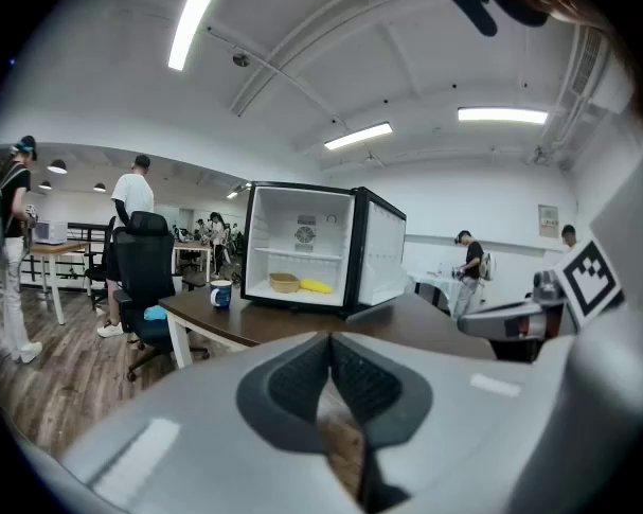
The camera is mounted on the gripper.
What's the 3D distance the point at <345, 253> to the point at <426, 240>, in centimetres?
about 321.0 centimetres
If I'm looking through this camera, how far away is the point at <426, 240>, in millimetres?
about 2993 millimetres
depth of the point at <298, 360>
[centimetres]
about 7.6 centimetres
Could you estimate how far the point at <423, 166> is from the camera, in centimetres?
about 295.8 centimetres
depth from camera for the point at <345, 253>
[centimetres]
about 60.0 centimetres
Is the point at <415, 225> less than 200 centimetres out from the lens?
nope
